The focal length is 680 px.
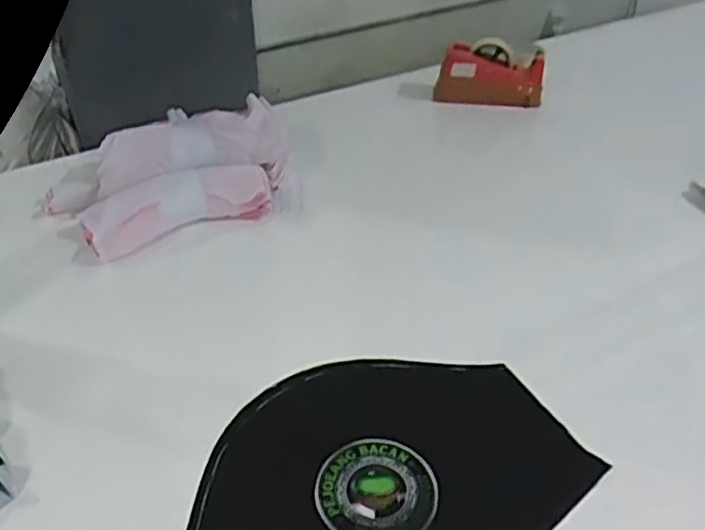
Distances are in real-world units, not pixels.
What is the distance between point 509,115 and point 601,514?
854 millimetres

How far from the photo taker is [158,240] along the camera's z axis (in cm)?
96.3

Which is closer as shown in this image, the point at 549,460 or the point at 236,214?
the point at 549,460

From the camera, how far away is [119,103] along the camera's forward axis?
1206 millimetres

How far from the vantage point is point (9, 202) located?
3.513 feet

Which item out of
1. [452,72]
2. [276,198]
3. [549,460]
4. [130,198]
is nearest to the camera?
[549,460]

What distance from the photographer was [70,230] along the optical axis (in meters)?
0.99

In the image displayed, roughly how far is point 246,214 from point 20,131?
1.878ft

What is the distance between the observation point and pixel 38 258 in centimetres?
97.3

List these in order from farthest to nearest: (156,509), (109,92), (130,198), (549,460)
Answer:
(109,92) → (130,198) → (549,460) → (156,509)

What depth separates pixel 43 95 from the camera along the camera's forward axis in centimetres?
133.5

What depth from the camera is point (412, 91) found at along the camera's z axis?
4.558 ft

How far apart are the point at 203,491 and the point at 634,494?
425 mm

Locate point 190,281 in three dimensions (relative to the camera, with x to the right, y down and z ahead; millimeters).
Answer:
(-240, 24, 1002)

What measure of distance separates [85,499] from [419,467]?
1.067ft

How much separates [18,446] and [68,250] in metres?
0.35

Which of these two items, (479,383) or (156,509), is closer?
(156,509)

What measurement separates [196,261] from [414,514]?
0.52 metres

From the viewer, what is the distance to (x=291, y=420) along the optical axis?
72.1 cm

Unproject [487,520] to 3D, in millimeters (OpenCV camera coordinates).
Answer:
(134, 253, 670)

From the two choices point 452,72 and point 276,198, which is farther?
point 452,72

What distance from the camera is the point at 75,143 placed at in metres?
1.36

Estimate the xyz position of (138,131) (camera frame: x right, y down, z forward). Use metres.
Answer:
(-0.328, -0.205, 1.035)
